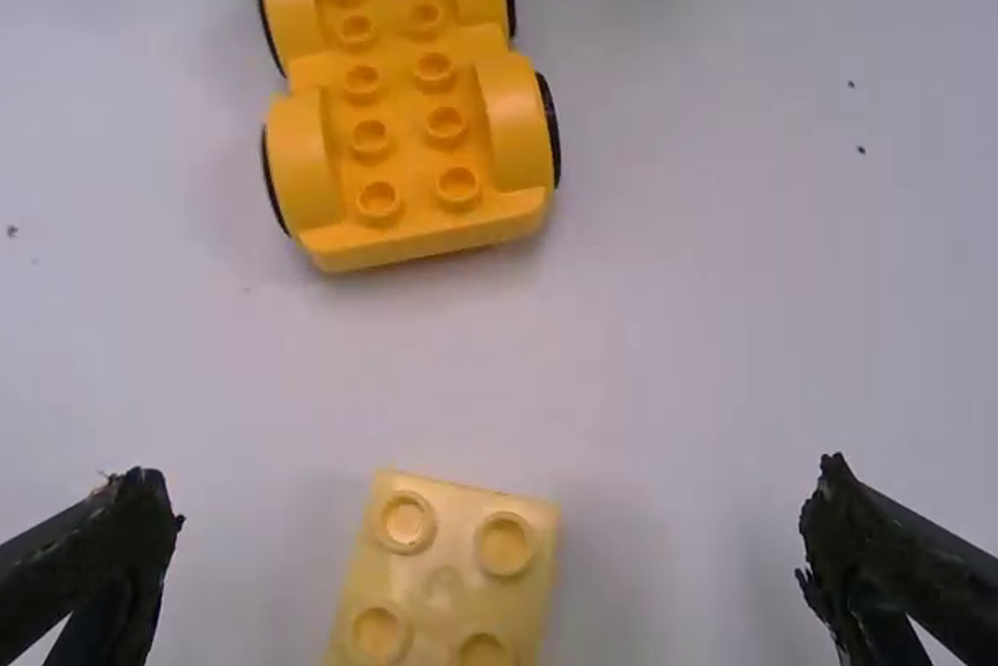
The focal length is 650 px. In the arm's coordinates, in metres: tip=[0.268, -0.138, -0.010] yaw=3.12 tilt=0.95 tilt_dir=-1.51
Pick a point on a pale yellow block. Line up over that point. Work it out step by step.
Pale yellow block: at (444, 582)
Going straight down, the gripper lands at: (494, 519)
Offset right in the image ≈ -0.008 m
Offset up in the image ≈ -0.009 m
Image right, in the arm's axes = (cos(yaw), sin(yaw)) = (cos(3.12), sin(3.12)) = (-1.000, 0.022)
Image up, in the arm's axes = (-sin(yaw), cos(yaw)) = (-0.022, -1.000)
Move = offset right × image right + offset up × image up = -0.008 × (-1.000, 0.022) + (-0.009) × (-0.022, -1.000) = (0.008, 0.009) m
Goal = tip + move = (0.268, -0.138) + (0.008, 0.009) = (0.276, -0.129) m
Distance to move = √(0.008² + 0.009²) = 0.012 m
Already lined up (within 0.02 m)? 0.012 < 0.02, so yes
